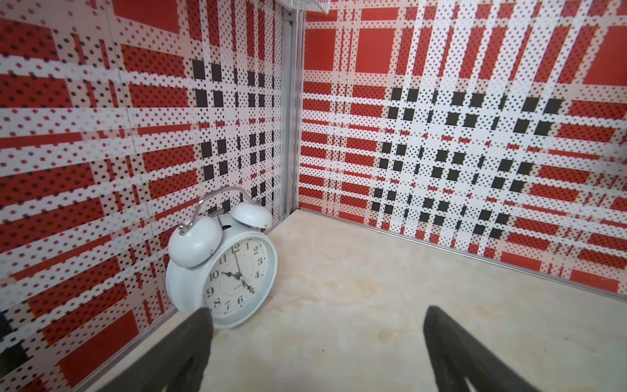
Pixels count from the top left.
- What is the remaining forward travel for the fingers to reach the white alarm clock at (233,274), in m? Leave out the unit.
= 0.12
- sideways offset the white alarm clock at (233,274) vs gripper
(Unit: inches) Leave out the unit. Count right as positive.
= -4
